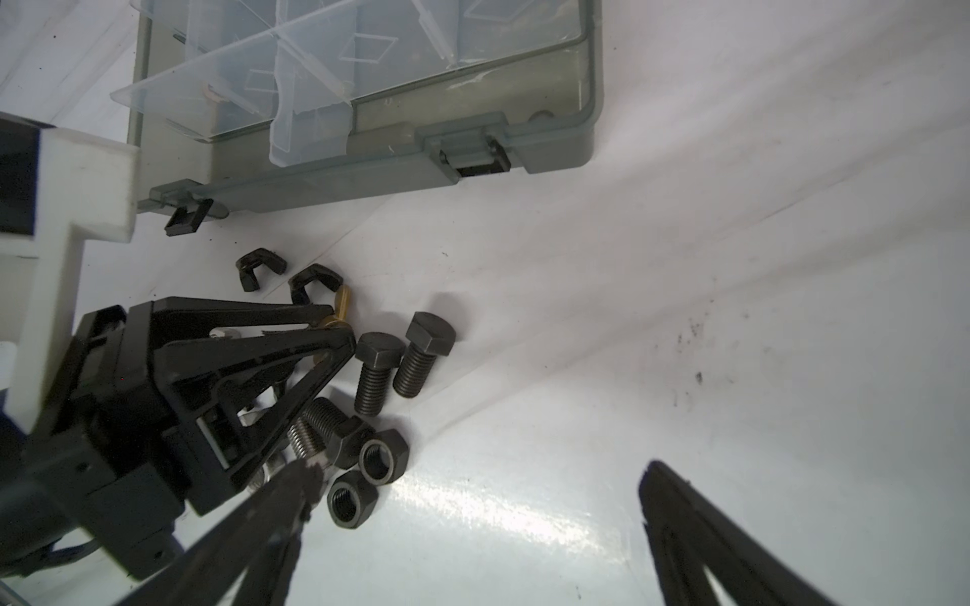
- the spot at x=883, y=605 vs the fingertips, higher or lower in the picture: lower
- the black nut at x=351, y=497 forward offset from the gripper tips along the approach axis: 6.2 centimetres
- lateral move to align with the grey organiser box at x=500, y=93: right: 1.7 centimetres
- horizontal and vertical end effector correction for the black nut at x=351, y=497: left: 6.8 centimetres and down: 10.1 centimetres
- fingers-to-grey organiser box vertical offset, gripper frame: up: 9.2 centimetres
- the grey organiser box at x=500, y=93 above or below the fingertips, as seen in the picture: above
